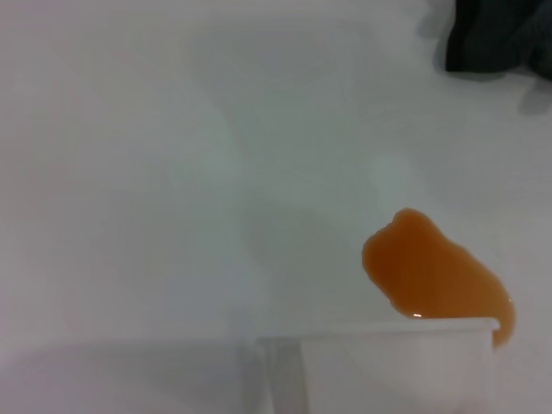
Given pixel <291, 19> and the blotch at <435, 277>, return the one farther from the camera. pixel <291, 19>
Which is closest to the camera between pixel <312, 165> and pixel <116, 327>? pixel <116, 327>
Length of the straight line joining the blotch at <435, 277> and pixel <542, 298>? approximately 0.049 meters
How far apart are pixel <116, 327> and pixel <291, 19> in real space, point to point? approximately 0.188 meters
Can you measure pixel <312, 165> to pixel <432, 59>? approximately 0.096 meters
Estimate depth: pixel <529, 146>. approximately 0.280 meters
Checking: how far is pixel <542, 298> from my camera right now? approximately 0.247 meters
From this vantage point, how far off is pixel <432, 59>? approximately 0.299 meters
